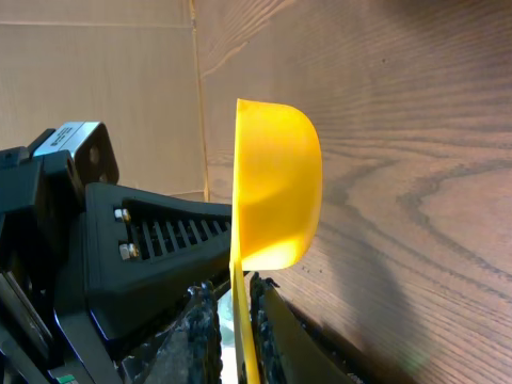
Which vertical adjustment, up or down in the camera picture, aims the jaws straight at the cup located at x=278, y=182?
[1] down [2] up
[2]

Quick check: fingertips to the cup located at x=278, y=182, along the approach axis, how far?
[1] 1.4 inches [2] 0.9 inches
[2]

How far is the cup located at x=278, y=182 displaced sideways from the gripper fingers?
right 0.7 inches

